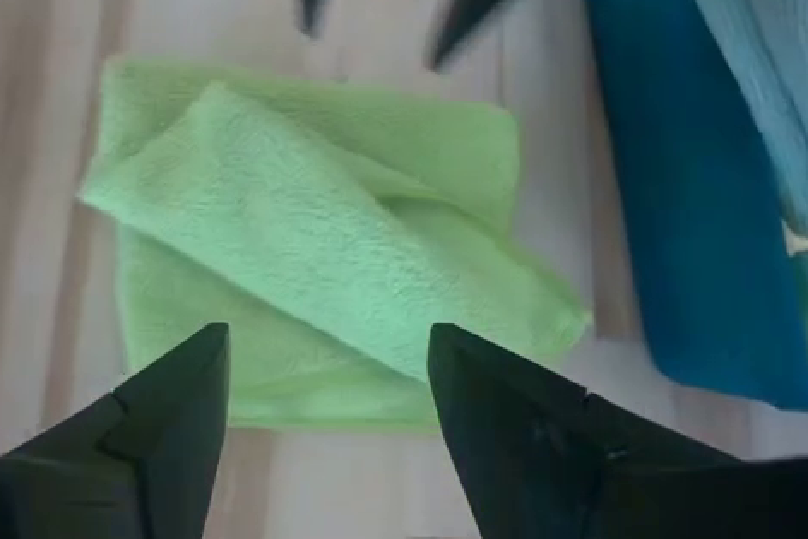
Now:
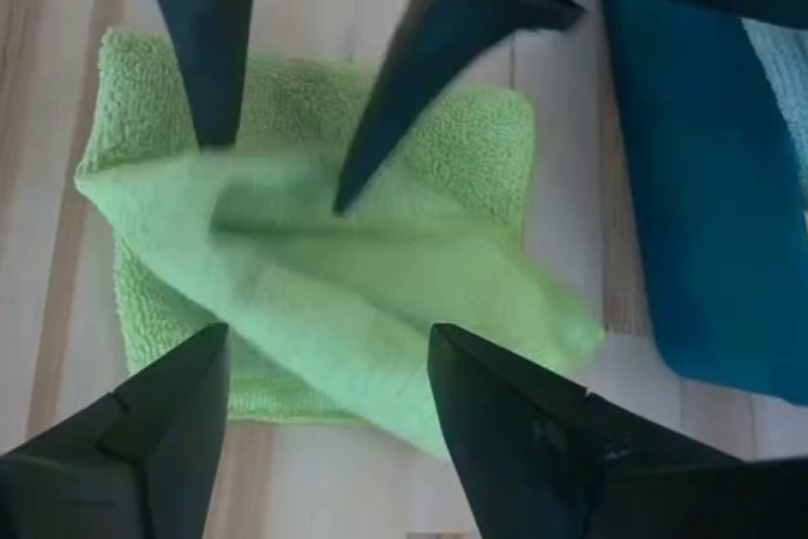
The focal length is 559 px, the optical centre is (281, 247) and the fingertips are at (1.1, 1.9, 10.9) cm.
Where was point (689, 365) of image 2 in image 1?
[678, 368]
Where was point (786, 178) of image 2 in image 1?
[763, 184]
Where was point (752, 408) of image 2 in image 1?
[746, 411]
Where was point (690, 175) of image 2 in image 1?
[675, 183]
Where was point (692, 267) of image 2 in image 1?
[679, 273]
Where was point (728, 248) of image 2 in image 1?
[712, 253]
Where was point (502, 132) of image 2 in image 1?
[488, 146]
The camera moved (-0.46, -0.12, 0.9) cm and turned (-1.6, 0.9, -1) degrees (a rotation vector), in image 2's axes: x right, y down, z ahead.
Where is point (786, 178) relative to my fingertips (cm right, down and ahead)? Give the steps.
Match in image 1: (763, 184)
Lens distortion: small
With the camera's turn undone = (763, 184) rotated by (1.6, -0.9, 1) degrees = (751, 177)
Shift in x = 751 - 786 = -35 px
Pixels from centre = 751 - 281 = 470 px
Depth = (focal length × move right - pixels from centre × move ahead) / shift = (559 × (-0.46) - 470 × 0.9) / (-35) = (-257.14 - 423) / (-35) = -680.14 / (-35) = 19.4 cm
Right of the camera ≈ 17.8 cm
Down from the camera ≈ -2.4 cm
From the fingertips = (right, down, depth) - fingertips = (17.8, -2.4, 19.4) - (1.1, 1.9, 10.9) = (16.7, -4.3, 8.5) cm
Between the fingers? no
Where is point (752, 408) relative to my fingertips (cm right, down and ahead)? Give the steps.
Match in image 1: (746, 411)
Lens distortion: small
With the camera's turn undone = (746, 411) rotated by (1.6, -0.9, 1) degrees = (725, 400)
Shift in x = 725 - 752 = -27 px
Pixels from centre = 725 - 281 = 444 px
Depth = (focal length × move right - pixels from centre × move ahead) / shift = (559 × (-0.46) - 444 × 0.9) / (-27) = (-257.14 - 399.6) / (-27) = -656.74 / (-27) = 24.3 cm
Right of the camera ≈ 20.8 cm
Down from the camera ≈ 7.1 cm
From the fingertips = (right, down, depth) - fingertips = (20.8, 7.1, 24.3) - (1.1, 1.9, 10.9) = (19.7, 5.2, 13.4) cm
Between the fingers? no
